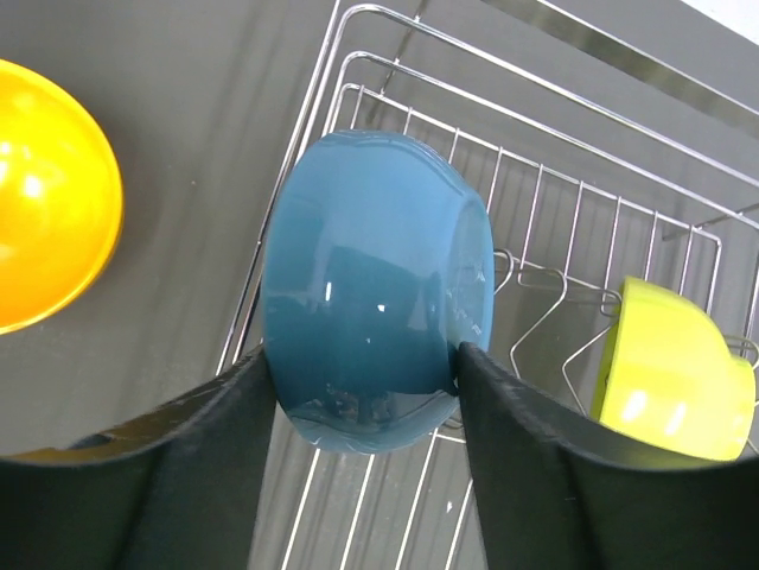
From the viewpoint of the camera, is the blue bowl at [377, 270] to the right or left of the rack at [670, 238]?
Answer: left
What lateral direction in this image must the yellow-green bowl at [673, 388] travel to become aligned with the gripper?
Answer: left
When the yellow-green bowl at [673, 388] is moved to the orange bowl at [62, 201], does it go right or left in the photo?
Answer: left
To get the yellow-green bowl at [673, 388] over to the blue bowl at [377, 270], would it have to move closer to the camera or farther from the camera?
Answer: closer
